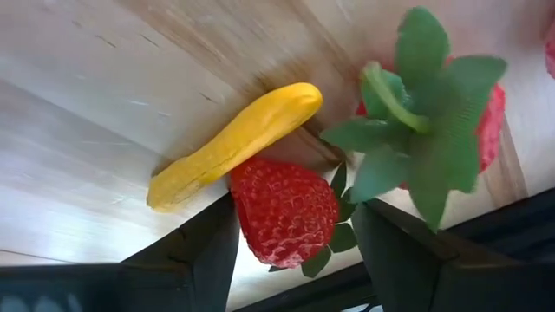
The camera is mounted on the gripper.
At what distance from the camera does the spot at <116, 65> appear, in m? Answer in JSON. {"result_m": 0.064}
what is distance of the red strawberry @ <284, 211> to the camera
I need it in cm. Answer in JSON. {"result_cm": 8.3}
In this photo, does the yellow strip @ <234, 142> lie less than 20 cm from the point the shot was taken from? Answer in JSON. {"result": true}
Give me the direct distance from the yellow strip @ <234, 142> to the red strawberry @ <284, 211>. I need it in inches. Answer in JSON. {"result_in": 1.0}
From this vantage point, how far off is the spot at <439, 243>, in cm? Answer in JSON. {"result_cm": 6.6}
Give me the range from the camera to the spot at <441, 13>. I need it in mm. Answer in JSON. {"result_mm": 65}
